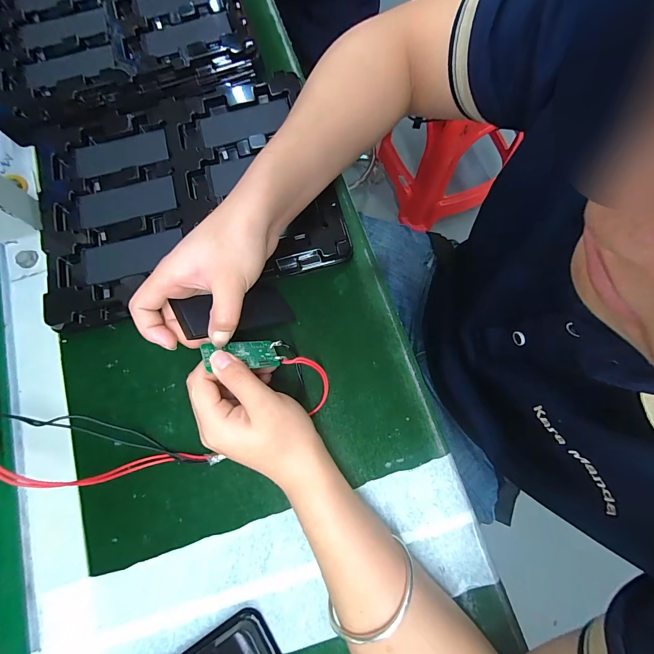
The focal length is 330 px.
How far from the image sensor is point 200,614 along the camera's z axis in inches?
9.72

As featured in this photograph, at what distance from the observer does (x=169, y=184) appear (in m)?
0.319

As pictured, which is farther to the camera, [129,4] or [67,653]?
[129,4]

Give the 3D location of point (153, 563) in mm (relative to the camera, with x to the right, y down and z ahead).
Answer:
(-136, 185, 256)

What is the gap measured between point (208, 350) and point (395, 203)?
106.8cm

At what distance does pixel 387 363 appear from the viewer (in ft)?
0.935

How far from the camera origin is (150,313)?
0.228 meters

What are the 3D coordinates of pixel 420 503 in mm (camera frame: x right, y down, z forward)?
(74, 139, 257)

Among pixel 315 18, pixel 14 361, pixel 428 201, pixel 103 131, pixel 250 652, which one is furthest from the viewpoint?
pixel 428 201

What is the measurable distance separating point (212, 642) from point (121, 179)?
402 mm

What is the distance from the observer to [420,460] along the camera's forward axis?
0.868ft

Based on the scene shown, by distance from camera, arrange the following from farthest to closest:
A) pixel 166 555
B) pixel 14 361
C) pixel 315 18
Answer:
pixel 315 18 > pixel 14 361 > pixel 166 555

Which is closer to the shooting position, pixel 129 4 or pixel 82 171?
pixel 82 171

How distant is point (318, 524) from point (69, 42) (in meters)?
0.521

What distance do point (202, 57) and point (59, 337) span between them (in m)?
0.315

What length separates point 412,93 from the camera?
277mm

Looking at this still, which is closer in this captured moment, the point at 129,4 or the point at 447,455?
the point at 447,455

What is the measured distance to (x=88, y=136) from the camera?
0.335 metres

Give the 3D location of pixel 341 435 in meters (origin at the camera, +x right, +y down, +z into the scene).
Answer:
(0.012, 0.091, 0.272)

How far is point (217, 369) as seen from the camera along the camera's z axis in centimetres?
21.7

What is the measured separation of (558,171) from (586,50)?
0.059 m

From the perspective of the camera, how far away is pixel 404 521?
0.255m

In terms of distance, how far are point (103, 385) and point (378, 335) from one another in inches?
9.80
